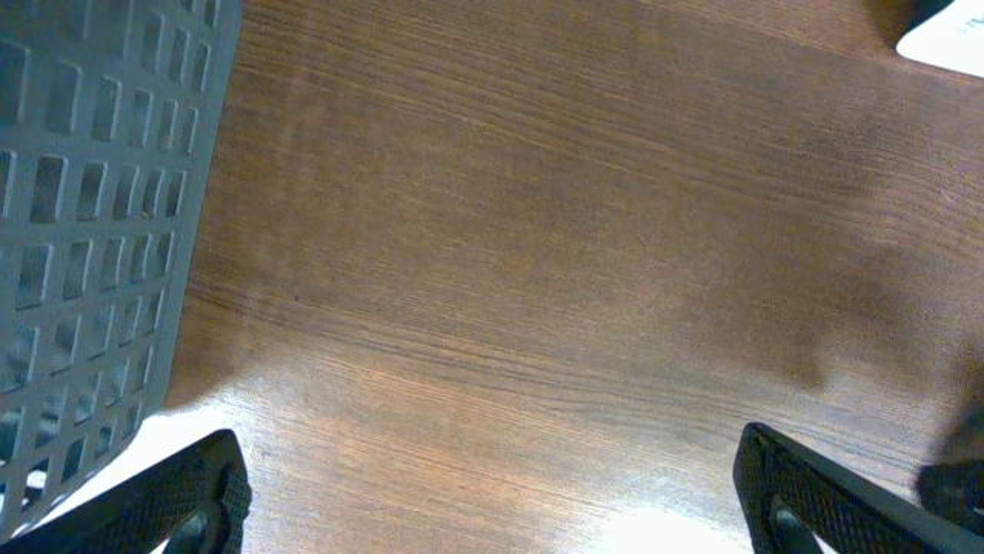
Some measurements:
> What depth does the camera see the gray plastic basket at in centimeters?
22.6cm
